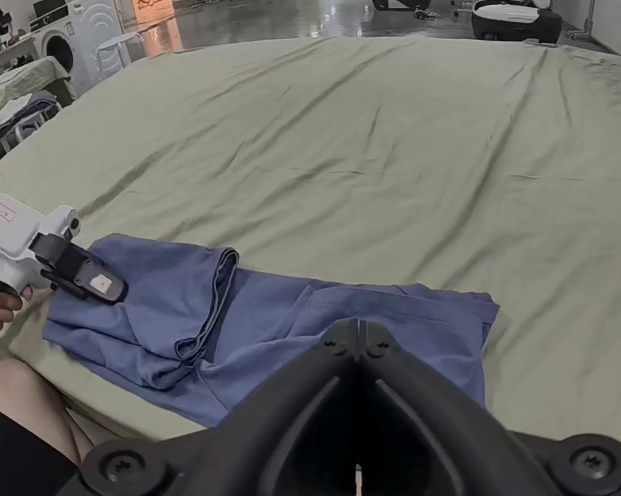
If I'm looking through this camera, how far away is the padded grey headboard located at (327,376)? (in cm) I'd need a view that shows the padded grey headboard, and this one doesn't.
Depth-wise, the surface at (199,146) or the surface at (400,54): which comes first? the surface at (199,146)
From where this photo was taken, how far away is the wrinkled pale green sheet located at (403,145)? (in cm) 49.7 cm
